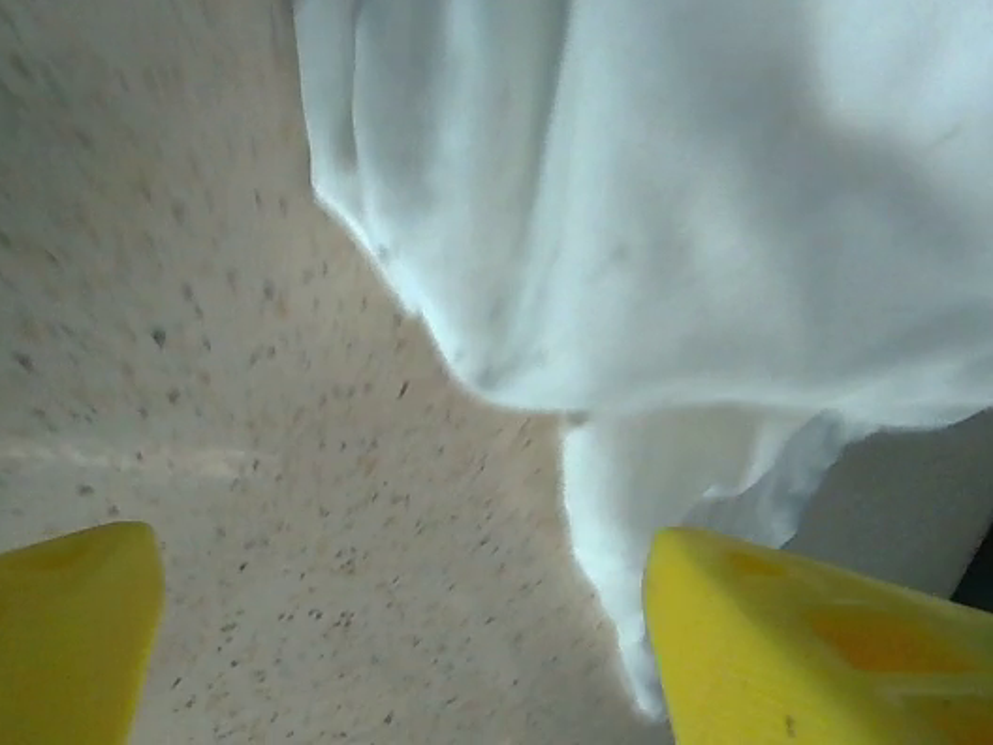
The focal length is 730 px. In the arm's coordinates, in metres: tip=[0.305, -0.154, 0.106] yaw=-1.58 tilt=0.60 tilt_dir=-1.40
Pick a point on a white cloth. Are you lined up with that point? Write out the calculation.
White cloth: pixel (647, 104)
Where the gripper would land if lowered vertically: (175, 323)
Gap right in the picture ≈ 0.077 m
Gap up in the picture ≈ 0.049 m
Picture right, in the arm's axes = (cos(yaw), sin(yaw)) = (cos(-1.58), sin(-1.58)) = (-0.009, -1.000)
Picture up, in the arm's axes = (-sin(yaw), cos(yaw)) = (1.000, -0.009)
Move = gap right × picture right + gap up × picture up = 0.077 × (-0.009, -1.000) + 0.049 × (1.000, -0.009) = (0.048, -0.077) m
New position = tip + move = (0.305, -0.154) + (0.048, -0.077) = (0.353, -0.231) m
Distance to move = √(0.048² + (-0.077)²) = 0.091 m
Lined up (within 0.02 m)? 0.091 ≥ 0.02, so no
